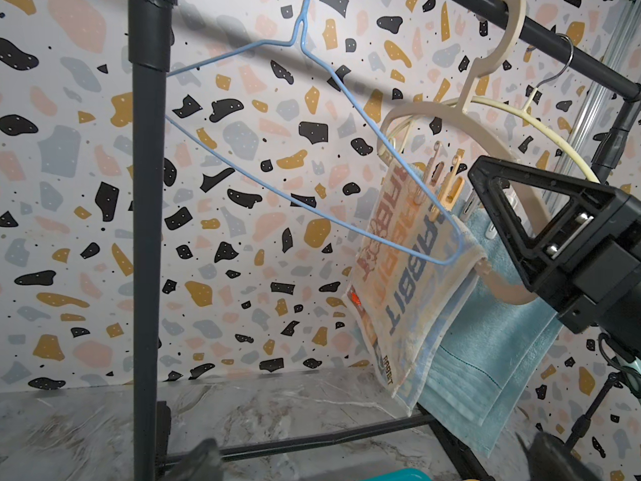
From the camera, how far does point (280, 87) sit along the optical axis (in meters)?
0.579

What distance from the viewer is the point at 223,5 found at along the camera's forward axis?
1.671 ft

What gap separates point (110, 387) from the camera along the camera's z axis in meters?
0.698

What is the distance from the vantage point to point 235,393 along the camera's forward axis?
0.723 m

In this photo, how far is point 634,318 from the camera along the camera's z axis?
5.56 inches

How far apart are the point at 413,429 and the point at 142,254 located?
0.641m

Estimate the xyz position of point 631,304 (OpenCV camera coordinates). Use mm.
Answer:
(151, 29, 140)

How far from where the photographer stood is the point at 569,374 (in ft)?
2.396

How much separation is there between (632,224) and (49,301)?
29.87 inches

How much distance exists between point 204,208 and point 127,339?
0.927 feet

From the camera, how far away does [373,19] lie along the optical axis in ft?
1.936

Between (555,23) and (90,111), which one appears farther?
(555,23)

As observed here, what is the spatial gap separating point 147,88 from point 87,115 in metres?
0.328

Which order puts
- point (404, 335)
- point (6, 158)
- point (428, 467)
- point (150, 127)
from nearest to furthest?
1. point (150, 127)
2. point (404, 335)
3. point (6, 158)
4. point (428, 467)

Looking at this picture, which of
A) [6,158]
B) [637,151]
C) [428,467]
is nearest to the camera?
[6,158]

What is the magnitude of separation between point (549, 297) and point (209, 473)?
169 millimetres

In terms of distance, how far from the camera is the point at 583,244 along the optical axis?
150 mm

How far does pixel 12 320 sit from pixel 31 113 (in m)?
0.311

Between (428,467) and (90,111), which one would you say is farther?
(428,467)

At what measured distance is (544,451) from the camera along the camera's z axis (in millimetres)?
74

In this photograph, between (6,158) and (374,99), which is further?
(374,99)

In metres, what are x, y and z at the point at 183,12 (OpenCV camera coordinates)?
(-0.172, -0.277, 0.495)

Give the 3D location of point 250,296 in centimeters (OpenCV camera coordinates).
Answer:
(-13.3, 10.9, 70.5)
